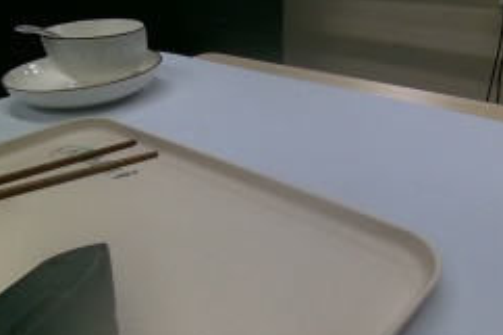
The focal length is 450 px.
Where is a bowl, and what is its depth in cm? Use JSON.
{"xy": [98, 48], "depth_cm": 47.0}
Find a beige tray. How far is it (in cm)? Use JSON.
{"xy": [273, 286], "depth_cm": 23.9}
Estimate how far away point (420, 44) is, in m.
1.595
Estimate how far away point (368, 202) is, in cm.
30.8
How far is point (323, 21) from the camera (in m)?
1.808
